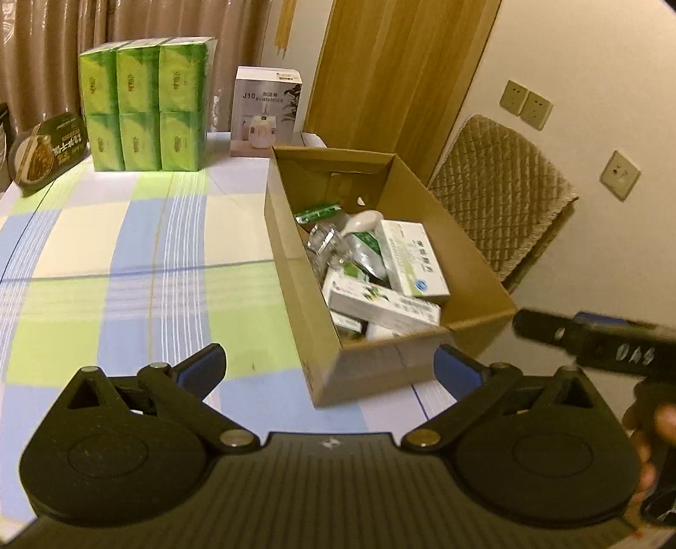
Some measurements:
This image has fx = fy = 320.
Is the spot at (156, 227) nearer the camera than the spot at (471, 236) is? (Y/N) Y
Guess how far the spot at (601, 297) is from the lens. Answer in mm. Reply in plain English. The depth of the spot at (601, 297) is 563 mm.
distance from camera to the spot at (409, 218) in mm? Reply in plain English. Seen from the camera, the spot at (409, 218) lies at a depth of 487 mm.
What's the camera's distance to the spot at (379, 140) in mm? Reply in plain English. The distance from the camera to the spot at (379, 140) is 883 mm.
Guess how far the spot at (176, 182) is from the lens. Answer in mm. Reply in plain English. The range from the camera to the spot at (176, 182) is 528 mm.
